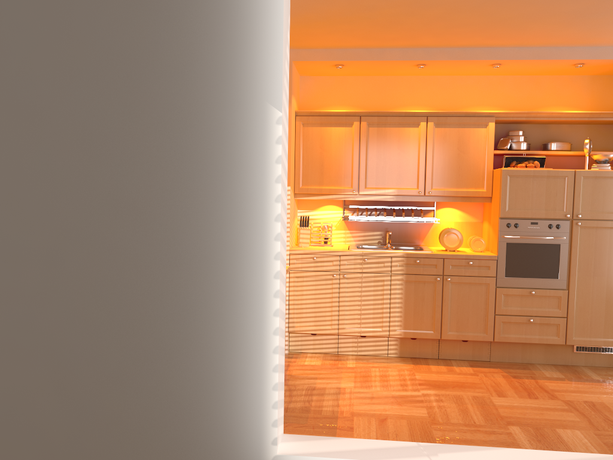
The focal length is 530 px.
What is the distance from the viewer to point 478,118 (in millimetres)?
4746

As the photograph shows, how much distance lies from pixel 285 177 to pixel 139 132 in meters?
0.33

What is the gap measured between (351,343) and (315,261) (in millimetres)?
827

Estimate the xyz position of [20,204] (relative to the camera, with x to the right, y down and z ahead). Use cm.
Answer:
(-64, -6, 119)

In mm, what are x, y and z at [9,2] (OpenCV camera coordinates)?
(-647, -496, 1155)

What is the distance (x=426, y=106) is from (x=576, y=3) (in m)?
1.83

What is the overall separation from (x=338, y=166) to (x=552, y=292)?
2.16m

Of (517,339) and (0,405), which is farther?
(517,339)

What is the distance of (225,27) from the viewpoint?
111cm

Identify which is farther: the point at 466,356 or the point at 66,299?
the point at 466,356

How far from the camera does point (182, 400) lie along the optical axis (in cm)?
118

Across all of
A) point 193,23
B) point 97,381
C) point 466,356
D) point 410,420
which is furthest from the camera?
point 466,356

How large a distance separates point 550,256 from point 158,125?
416cm

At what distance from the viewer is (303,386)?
402cm

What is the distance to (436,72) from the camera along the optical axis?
4.95 metres

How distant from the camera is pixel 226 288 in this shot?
115 cm

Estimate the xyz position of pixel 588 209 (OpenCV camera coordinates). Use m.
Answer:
(2.37, -0.17, 4.46)

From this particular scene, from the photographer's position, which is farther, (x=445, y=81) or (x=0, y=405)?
(x=445, y=81)

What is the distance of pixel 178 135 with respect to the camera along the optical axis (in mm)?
1139

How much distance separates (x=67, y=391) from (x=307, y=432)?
2305 mm

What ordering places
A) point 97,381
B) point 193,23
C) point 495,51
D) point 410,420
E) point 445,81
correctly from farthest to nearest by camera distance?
point 445,81 → point 495,51 → point 410,420 → point 97,381 → point 193,23

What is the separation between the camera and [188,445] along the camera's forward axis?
46.8 inches

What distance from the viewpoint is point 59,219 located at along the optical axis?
46.4 inches
